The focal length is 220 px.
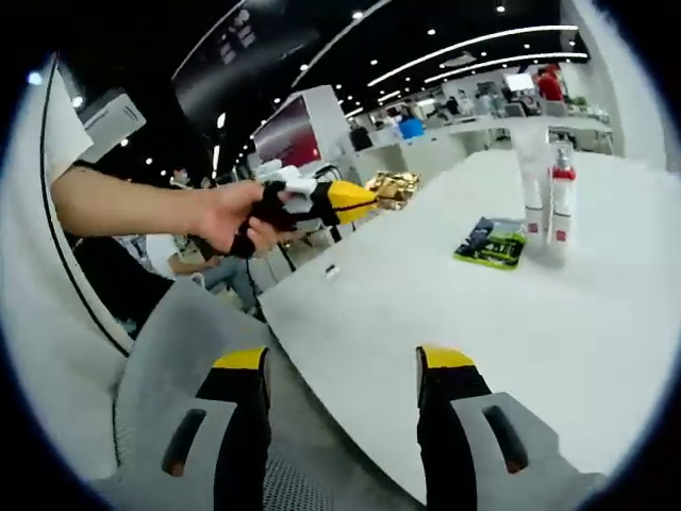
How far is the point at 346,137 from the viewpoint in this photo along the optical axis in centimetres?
384.4

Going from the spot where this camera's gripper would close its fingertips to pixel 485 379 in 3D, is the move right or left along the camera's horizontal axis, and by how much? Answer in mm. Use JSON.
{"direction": "right", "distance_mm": 128}

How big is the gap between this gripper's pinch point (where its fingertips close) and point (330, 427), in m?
0.139

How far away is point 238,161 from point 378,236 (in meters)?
5.011

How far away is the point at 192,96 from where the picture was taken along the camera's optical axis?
2231 millimetres

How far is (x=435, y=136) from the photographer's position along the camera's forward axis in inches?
92.39

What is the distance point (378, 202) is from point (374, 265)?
0.651 ft

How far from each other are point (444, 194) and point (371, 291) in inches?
16.11

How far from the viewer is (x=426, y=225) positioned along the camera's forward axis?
18.64 inches

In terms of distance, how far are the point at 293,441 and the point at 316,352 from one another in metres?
0.129

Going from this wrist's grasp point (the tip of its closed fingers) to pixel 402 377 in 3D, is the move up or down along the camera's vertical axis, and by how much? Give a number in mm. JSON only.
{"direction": "down", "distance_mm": 78}

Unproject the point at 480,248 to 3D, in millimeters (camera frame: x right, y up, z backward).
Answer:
(229, 5, -324)

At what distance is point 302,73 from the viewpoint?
3193mm

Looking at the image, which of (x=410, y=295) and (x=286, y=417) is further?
(x=410, y=295)

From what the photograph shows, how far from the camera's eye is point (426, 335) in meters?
0.241

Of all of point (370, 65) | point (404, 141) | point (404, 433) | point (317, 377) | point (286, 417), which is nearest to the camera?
point (404, 433)

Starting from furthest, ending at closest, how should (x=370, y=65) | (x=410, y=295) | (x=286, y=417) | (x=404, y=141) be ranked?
1. (x=370, y=65)
2. (x=404, y=141)
3. (x=410, y=295)
4. (x=286, y=417)

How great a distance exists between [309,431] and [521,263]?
354 mm

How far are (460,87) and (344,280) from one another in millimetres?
6145

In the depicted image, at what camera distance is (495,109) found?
11.645ft

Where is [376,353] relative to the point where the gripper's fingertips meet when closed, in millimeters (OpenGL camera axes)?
(29, -67, -119)

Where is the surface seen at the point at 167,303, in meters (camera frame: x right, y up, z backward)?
(-0.236, -0.071, -0.230)

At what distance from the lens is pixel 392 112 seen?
456.5 cm

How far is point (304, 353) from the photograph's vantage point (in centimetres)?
28.5

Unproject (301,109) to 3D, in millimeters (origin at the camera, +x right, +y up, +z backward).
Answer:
(-118, 412, -551)

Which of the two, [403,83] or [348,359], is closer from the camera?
[348,359]

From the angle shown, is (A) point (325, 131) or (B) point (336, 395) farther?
(A) point (325, 131)
